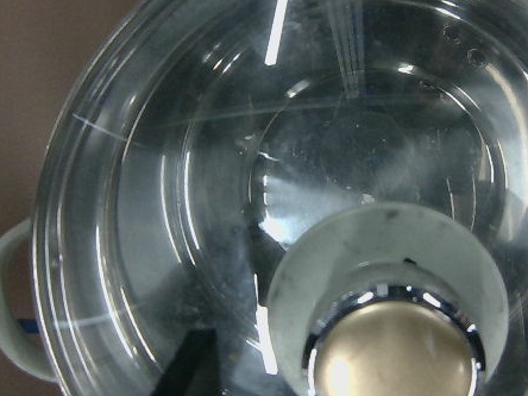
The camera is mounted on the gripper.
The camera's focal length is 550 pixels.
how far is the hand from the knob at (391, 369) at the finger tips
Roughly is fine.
28 millimetres

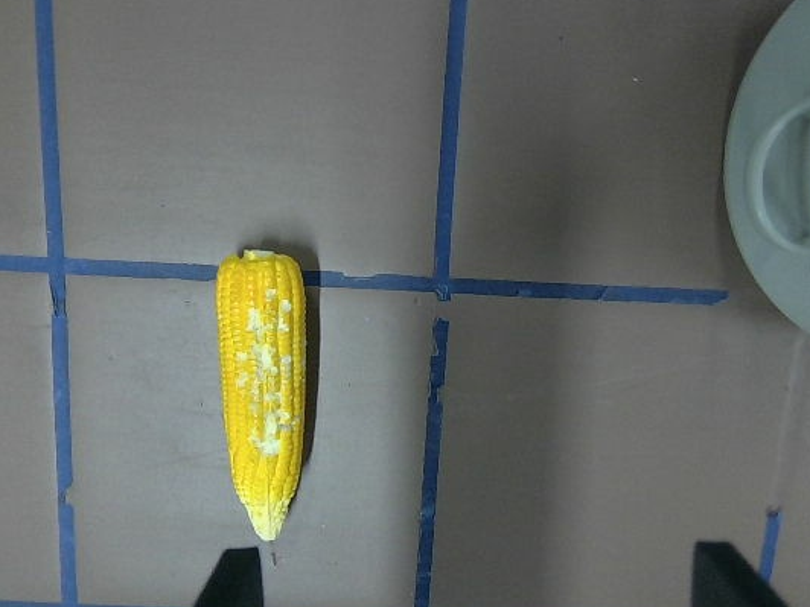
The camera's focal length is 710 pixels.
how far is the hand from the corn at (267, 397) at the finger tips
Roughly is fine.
265 millimetres

